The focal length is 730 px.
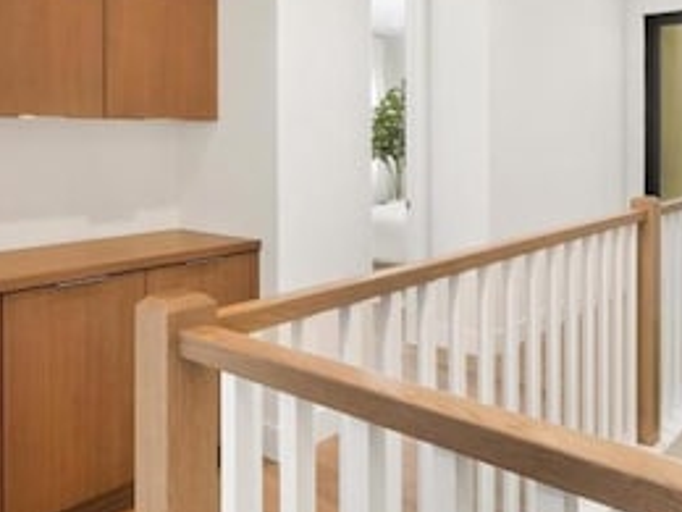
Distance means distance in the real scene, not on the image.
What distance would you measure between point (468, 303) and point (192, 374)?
3180 millimetres

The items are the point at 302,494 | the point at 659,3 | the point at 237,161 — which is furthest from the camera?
the point at 659,3

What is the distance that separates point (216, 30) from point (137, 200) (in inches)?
31.5

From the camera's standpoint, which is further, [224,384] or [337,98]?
[337,98]

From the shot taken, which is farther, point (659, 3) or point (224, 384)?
point (659, 3)

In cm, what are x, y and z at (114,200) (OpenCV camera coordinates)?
(-93, -25, 311)

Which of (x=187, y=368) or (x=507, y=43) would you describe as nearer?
(x=187, y=368)

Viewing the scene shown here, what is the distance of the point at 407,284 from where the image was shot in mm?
1727

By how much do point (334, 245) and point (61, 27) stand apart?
1.35 m

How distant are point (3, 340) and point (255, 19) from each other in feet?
4.73

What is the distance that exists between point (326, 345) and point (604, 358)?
1.09 meters

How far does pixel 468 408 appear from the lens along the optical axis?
33.0 inches

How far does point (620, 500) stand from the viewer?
27.7 inches

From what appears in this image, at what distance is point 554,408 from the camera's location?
235 centimetres

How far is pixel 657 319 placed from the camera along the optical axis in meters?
2.82

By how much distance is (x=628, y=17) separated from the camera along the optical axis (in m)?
5.27

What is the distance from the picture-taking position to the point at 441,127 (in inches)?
168

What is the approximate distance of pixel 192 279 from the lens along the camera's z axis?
274 cm

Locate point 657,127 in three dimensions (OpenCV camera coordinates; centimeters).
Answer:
(244, -99, 535)

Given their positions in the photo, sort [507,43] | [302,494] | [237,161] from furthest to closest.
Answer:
1. [507,43]
2. [237,161]
3. [302,494]

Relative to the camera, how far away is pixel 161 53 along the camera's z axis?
9.27 ft

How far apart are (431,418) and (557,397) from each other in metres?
1.63

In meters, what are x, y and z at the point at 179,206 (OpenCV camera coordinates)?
(-0.70, -0.24, 3.30)
